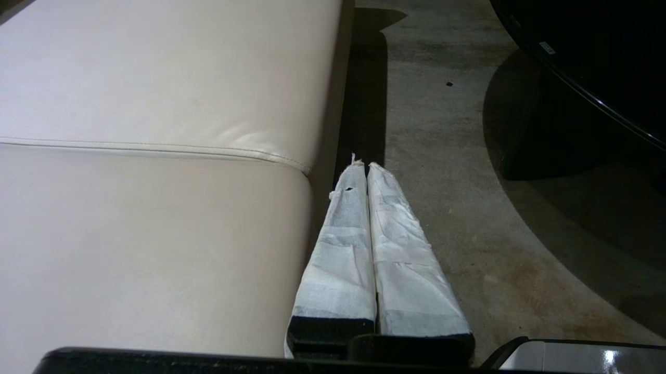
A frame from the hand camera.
farther from camera (the spot at pixel x=97, y=223 vs the spot at pixel x=145, y=50):
the spot at pixel x=145, y=50
the spot at pixel x=195, y=78 z-depth:
44 centimetres
distance between the spot at pixel x=34, y=91 and the spot at pixel x=195, y=78:
22 centimetres
direct distance the spot at pixel x=383, y=151–the spot at pixel x=63, y=58:
69 centimetres
closest to lens, the spot at pixel x=240, y=263 or the spot at pixel x=63, y=58:
the spot at pixel x=240, y=263
the spot at pixel x=383, y=151 camera depth:
92 centimetres
the spot at pixel x=34, y=91 observed depth:
44 centimetres
